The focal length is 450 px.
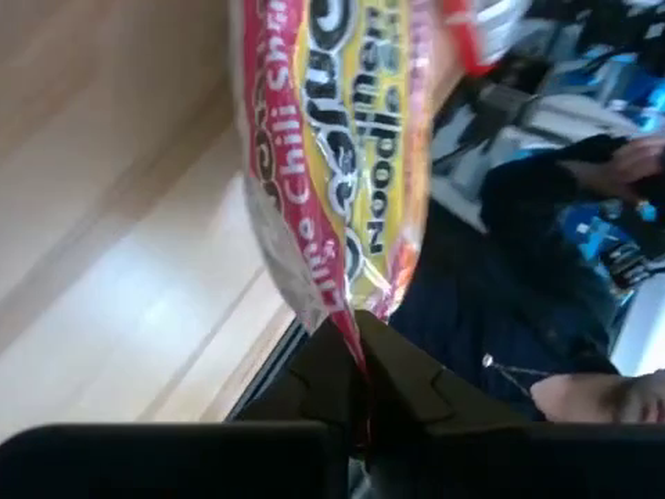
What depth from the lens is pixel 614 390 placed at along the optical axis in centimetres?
72.1

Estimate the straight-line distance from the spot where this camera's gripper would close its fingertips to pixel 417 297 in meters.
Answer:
0.668

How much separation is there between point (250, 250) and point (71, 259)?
7.8 centimetres

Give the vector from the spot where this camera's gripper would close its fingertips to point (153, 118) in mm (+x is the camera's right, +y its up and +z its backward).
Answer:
(-55, 56, -12)

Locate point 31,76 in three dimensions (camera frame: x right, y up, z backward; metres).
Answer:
(-0.064, 0.037, -0.092)

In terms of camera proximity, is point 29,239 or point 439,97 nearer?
point 29,239

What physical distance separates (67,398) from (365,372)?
0.104 m

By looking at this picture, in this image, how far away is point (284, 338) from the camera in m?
0.248

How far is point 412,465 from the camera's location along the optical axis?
0.063 meters

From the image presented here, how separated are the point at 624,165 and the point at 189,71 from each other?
629mm

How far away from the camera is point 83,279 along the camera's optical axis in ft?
0.402

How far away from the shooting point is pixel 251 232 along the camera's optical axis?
0.182 m

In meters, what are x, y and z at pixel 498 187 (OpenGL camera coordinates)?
(0.289, 0.108, -0.799)

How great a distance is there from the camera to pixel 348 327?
0.301 ft

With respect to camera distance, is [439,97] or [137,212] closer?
[137,212]

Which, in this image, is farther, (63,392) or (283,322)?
(283,322)

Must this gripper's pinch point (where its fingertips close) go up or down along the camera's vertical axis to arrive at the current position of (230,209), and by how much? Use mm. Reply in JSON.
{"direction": "up", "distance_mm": 35}

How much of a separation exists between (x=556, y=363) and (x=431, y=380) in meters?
0.769

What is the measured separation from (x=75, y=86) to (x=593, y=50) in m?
0.803

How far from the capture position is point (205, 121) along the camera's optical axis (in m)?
0.139

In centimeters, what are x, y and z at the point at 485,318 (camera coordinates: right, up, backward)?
(25.1, -11.3, -74.7)

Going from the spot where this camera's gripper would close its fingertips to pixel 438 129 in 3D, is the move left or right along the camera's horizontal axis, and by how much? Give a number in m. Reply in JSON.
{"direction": "right", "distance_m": 0.068}

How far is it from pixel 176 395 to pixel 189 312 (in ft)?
0.133

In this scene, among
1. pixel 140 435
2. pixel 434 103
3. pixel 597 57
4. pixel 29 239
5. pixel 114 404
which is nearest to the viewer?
pixel 140 435

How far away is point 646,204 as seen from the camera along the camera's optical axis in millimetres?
542

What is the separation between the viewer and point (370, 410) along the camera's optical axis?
83mm

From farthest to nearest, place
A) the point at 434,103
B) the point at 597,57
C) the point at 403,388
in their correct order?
the point at 597,57, the point at 434,103, the point at 403,388
